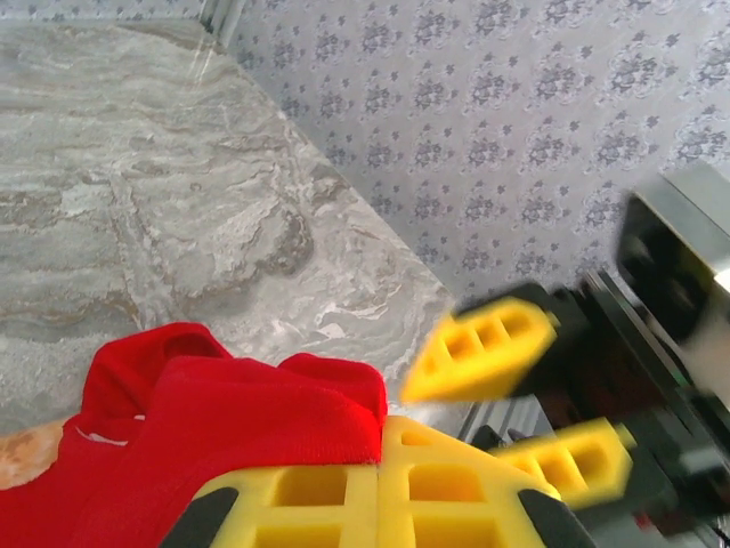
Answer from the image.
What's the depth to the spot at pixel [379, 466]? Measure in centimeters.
7.0
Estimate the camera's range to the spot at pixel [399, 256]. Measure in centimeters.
67.4
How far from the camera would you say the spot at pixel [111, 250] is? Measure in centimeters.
42.7
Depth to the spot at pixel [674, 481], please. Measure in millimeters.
134
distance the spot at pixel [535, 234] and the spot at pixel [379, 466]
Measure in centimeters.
64.7
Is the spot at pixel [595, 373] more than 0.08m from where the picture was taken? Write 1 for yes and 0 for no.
1
